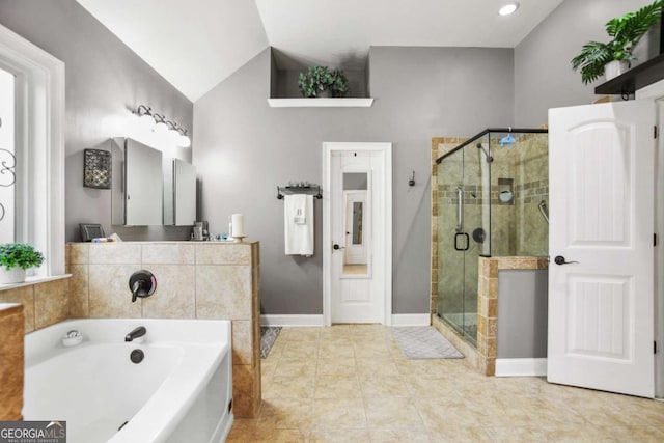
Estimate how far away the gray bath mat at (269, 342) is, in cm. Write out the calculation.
Edges: (266, 326), (265, 358)
Actual span ≈ 32.5 cm
Apparent span = √((266 − 265)² + (358 − 326)²) = 32 px
Focal length ≈ 310 px
Depth = focal length × actual span / apparent span = 310 × 32.5 / 32 = 314.8 cm
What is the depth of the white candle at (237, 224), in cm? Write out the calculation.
Edges: (236, 213), (238, 237)
Actual span ≈ 13.9 cm
Apparent span = √((238 − 236)² + (237 − 213)²) = 24 px
Depth = focal length × actual span / apparent span = 310 × 13.9 / 24 = 179.5 cm
